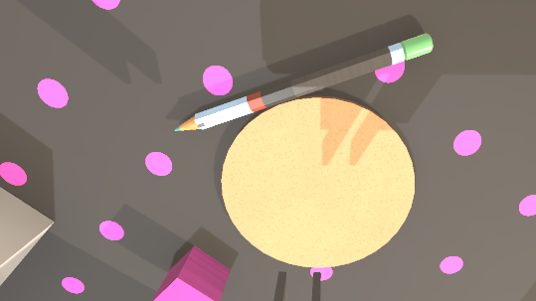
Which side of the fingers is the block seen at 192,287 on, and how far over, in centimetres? 6.1 centimetres left
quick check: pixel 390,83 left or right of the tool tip Right
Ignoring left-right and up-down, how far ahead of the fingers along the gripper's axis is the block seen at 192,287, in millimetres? About 33 millimetres
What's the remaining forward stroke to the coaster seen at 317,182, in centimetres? About 5.8 centimetres
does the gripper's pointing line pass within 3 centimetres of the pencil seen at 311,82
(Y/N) N
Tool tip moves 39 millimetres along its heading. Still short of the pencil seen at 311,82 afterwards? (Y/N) Y
